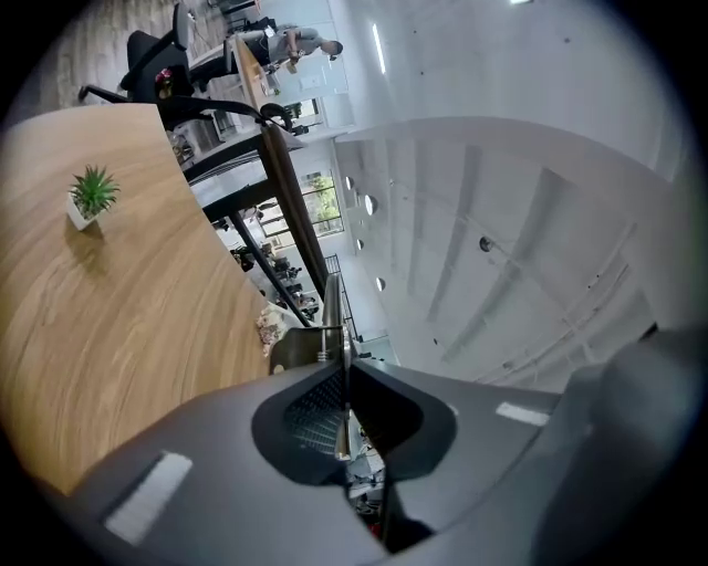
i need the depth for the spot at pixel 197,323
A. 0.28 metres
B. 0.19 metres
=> A. 0.28 metres
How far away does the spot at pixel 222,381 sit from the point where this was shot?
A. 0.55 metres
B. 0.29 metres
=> B. 0.29 metres
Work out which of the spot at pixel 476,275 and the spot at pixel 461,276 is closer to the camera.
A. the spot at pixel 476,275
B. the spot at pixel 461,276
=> A. the spot at pixel 476,275
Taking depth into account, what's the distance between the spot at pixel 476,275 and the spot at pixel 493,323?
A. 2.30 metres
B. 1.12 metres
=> B. 1.12 metres
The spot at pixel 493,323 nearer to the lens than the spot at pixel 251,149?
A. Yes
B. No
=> B. No
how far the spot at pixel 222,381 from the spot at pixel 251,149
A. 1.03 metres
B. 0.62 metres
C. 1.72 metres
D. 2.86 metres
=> B. 0.62 metres
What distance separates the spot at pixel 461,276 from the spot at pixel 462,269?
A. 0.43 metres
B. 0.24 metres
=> B. 0.24 metres
